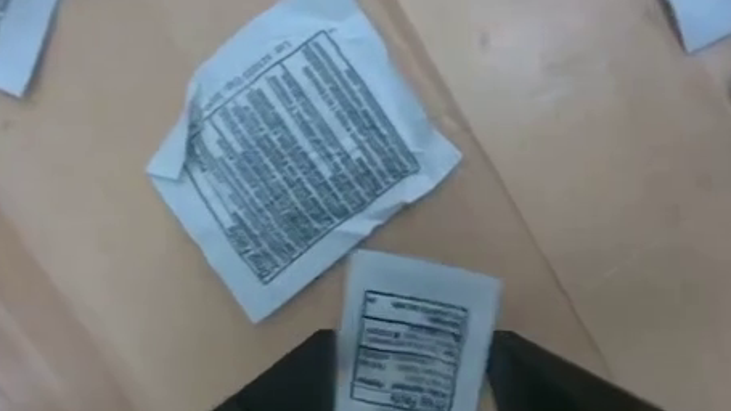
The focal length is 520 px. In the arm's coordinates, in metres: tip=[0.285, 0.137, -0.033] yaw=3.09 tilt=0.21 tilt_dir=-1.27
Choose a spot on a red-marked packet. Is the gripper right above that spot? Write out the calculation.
Red-marked packet: at (420, 305)
Where the gripper would land: (415, 350)
Gap right in the picture ≈ 0.000 m
Gap up in the picture ≈ 0.016 m
Picture right, in the arm's axes = (cos(yaw), sin(yaw)) = (cos(3.09), sin(3.09)) = (-0.999, 0.052)
Picture up, in the arm's axes = (-sin(yaw), cos(yaw)) = (-0.052, -0.999)
Move = gap right × picture right + gap up × picture up = 0.000 × (-0.999, 0.052) + 0.016 × (-0.052, -0.999) = (-0.001, -0.016) m
Goal = tip + move = (0.285, 0.137) + (-0.001, -0.016) = (0.284, 0.121) m
Distance to move = √((-0.001)² + (-0.016)²) = 0.016 m
Lined up (within 0.02 m)? 0.016 < 0.02, so yes
